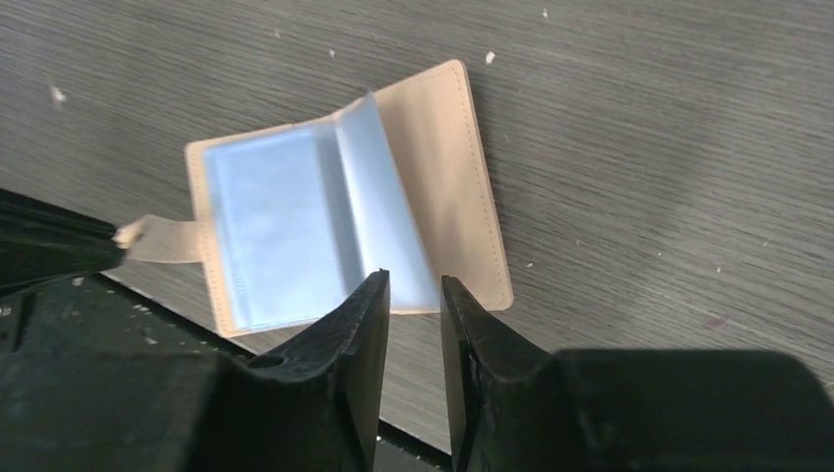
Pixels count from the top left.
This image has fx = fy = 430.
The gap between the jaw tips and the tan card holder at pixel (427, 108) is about 8.9 cm.
